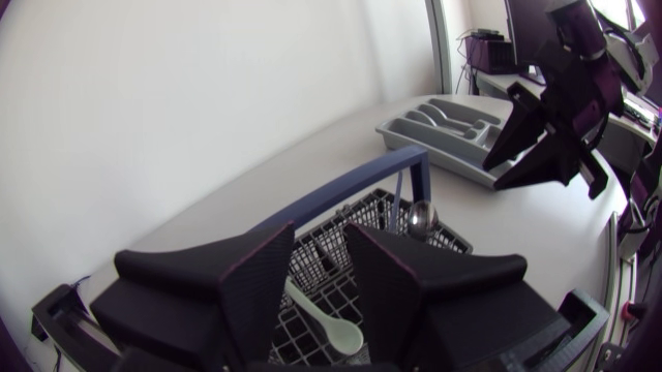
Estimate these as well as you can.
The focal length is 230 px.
Question: Distance of the metal spoon at (420,215) relative to the white spoon at (330,320)?
A: 12.7 centimeters B: 8.8 centimeters
Answer: A

Question: Depth order question: does the white spoon at (330,320) come after the metal spoon at (420,215) going away from the camera?
A: Yes B: No
Answer: B

Question: How far do you reckon the surface at (291,315) is from the surface at (274,188)?
A: 23.5 centimeters B: 72.7 centimeters C: 41.3 centimeters D: 127.9 centimeters
Answer: C

Question: Is the distance from the camera to the surface at (248,179) greater than the distance to the surface at (326,358)?
A: No B: Yes
Answer: B

Question: Let me know the depth of the surface at (291,315).
A: 10.0 centimeters B: 17.7 centimeters C: 31.5 centimeters D: 5.6 centimeters
Answer: B

Question: Work out whether the surface at (305,359) or the surface at (158,244) is the more distant one.
A: the surface at (305,359) B: the surface at (158,244)
Answer: B

Question: Could you check which is nearer to the camera, the surface at (274,188) or the surface at (458,40)?
A: the surface at (458,40) B: the surface at (274,188)
Answer: B

